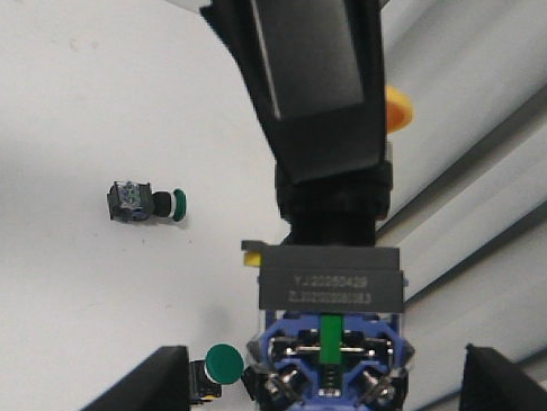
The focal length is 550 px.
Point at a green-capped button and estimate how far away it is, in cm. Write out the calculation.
Position in the image: (223, 362)
Edges: (224, 344), (224, 383)
Size in pixels = 383 - 344 = 39 px
Real size ≈ 3.7 cm
Distance from the camera = focal length · real size / size in pixels = 550 · 3.7 / 39 = 52.2 cm
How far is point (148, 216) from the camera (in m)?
0.62
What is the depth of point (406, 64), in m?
0.73
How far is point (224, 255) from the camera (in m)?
0.69
